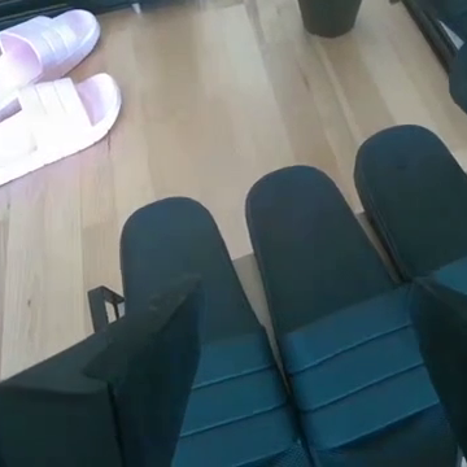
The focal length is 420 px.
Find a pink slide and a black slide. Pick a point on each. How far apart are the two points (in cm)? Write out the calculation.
Pink slide: pixel (64, 118), depth ≈ 54.8 cm
Black slide: pixel (240, 432), depth ≈ 20.2 cm
Difference across the image ≈ 36.1 cm
Depth difference = 54.8 - 20.2 = 34.6 cm
Distance = sqrt(difference across the image^2 + depth difference^2) = sqrt(36.1^2 + 34.6^2) = 50.0 cm
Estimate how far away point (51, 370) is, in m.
0.06
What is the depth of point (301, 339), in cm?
23.1
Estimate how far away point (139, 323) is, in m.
0.08
